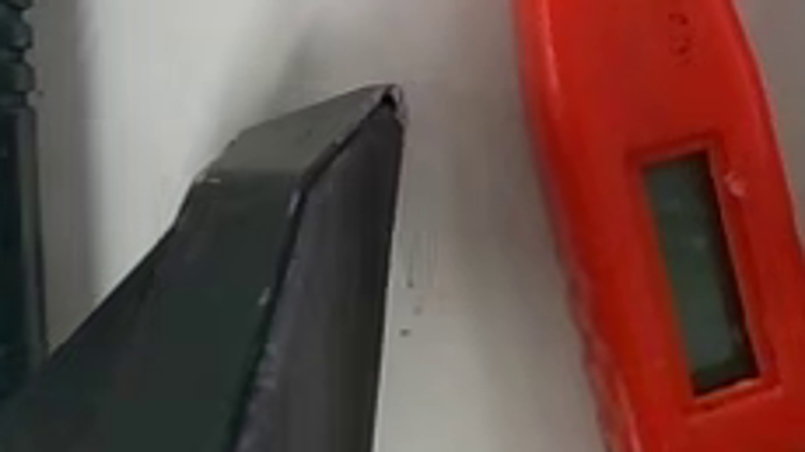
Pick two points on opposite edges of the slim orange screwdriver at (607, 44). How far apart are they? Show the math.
Physical size ~ 1.6 cm
Opposite edges: (522, 65), (733, 14)
Size in the image = sqrt((733 - 522)**2 + (65 - 14)**2) = 217 px
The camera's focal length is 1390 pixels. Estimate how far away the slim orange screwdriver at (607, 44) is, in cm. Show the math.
Depth = focal length * physical size / size in the image = 1390 * 1.6 / 217 = 10.2 cm
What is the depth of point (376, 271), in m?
0.098
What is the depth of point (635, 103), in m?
0.097
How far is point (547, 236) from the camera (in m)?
0.104
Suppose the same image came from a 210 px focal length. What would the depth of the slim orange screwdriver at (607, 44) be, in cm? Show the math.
Depth = focal length * physical size / size in the image = 210 * 1.6 / 217 = 1.5 cm
